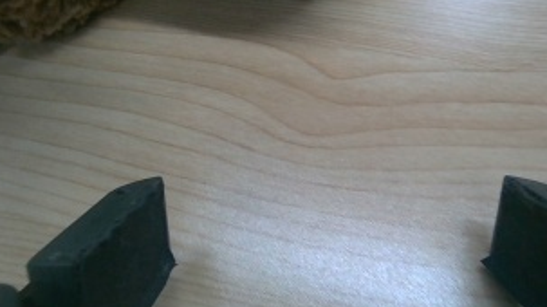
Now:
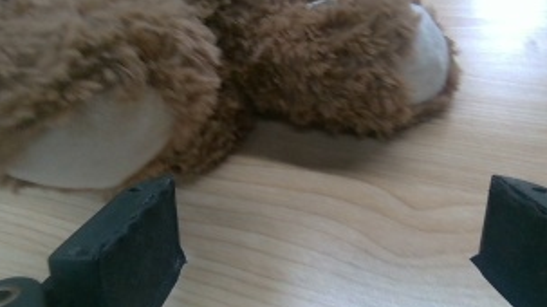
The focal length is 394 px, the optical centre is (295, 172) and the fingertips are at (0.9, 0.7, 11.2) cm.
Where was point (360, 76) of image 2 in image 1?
out of view
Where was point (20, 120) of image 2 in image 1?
out of view
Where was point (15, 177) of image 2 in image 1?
out of view
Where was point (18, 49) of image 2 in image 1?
out of view
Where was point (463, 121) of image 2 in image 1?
out of view
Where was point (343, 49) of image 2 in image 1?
out of view
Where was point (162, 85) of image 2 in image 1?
out of view
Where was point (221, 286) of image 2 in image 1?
[69, 177]
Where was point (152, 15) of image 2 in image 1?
out of view
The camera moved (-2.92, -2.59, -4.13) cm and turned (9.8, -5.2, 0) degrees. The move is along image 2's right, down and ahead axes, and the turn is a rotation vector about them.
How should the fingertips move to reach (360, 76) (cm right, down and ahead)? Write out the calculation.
Same point in image 1: out of view, so can't triangulate
Estimated depth ≈ 17.4 cm
Right of the camera = (x - centre x) × depth / focal length = (360 - 295) × 17.4 / 394 = 2.9 cm
Down from the camera = (y - centre y) × depth / focal length = (76 - 172) × 17.4 / 394 = -4.2 cm
From the fingertips = (right, down, depth) - fingertips = (2.9, -4.2, 17.4) - (0.9, 0.7, 11.2) = (2.0, -4.9, 6.2) cm
Is that point where the fingertips would close? no
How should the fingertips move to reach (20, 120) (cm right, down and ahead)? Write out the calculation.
Same point in image 1: out of view, so can't triangulate
Estimated depth ≈ 13.6 cm
Right of the camera = (x - centre x) × depth / focal length = (20 - 295) × 13.6 / 394 = -9.5 cm
Down from the camera = (y - centre y) × depth / focal length = (120 - 172) × 13.6 / 394 = -1.8 cm
From the fingertips = (right, down, depth) - fingertips = (-9.5, -1.8, 13.6) - (0.9, 0.7, 11.2) = (-10.4, -2.5, 2.4) cm
Is that point where the fingertips would close? no
